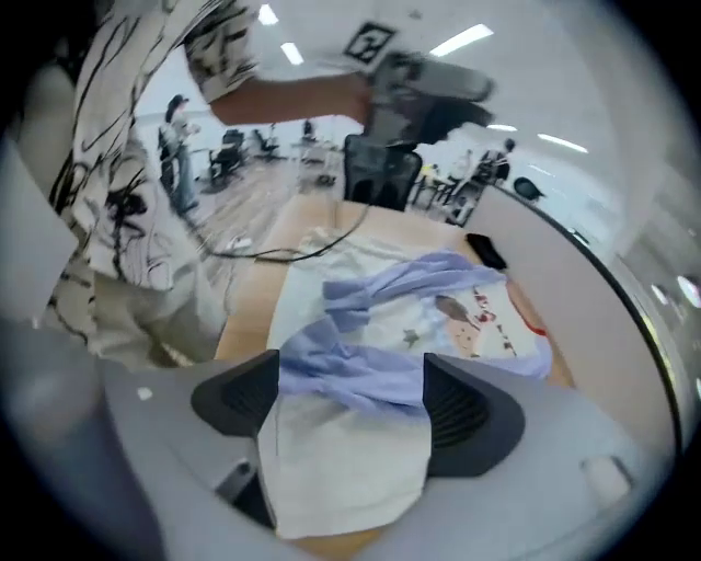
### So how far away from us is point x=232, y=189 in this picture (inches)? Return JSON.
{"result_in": 96.1}

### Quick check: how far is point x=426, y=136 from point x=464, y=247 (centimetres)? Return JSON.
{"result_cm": 53.2}

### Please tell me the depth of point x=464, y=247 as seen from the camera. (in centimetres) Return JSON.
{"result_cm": 54.6}

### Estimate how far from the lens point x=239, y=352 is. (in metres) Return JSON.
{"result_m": 0.174}

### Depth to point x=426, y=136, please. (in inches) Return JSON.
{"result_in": 5.7}

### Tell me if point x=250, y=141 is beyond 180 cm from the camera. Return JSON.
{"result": true}

